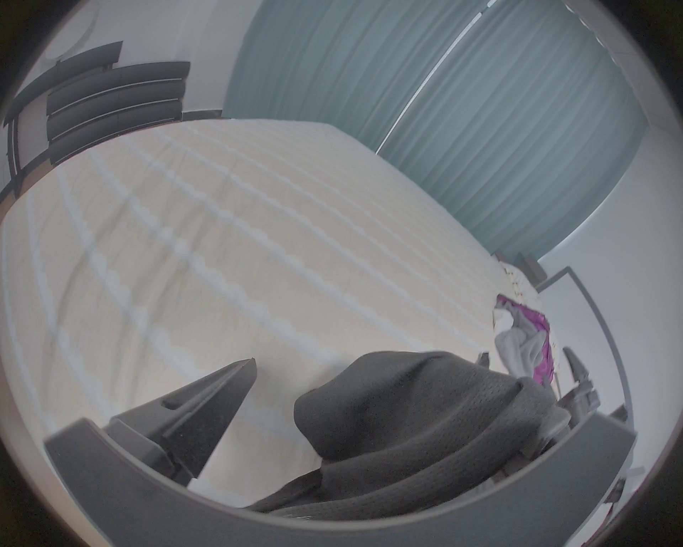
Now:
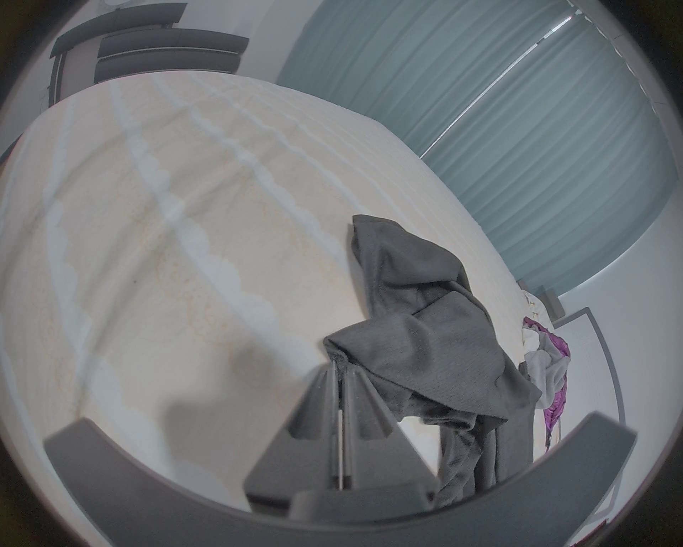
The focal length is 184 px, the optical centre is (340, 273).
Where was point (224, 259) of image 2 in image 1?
[182, 348]
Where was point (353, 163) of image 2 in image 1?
[284, 203]
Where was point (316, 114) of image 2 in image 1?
[251, 149]
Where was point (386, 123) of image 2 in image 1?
[339, 121]
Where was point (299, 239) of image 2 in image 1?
[230, 315]
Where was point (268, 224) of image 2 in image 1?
[206, 310]
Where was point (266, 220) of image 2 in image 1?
[204, 307]
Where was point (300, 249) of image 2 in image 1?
[232, 324]
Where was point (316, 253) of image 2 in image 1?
[245, 323]
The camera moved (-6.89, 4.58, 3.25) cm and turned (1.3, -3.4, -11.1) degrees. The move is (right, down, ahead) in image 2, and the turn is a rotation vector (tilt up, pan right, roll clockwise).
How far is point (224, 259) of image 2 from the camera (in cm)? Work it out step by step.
Same point in image 1: (182, 348)
Lens distortion: too large to triangulate
Depth by eye ≈ 8.8 cm
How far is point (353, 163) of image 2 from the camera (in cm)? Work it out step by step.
Same point in image 1: (284, 203)
Lens distortion: too large to triangulate
Depth by eye ≈ 25.0 cm
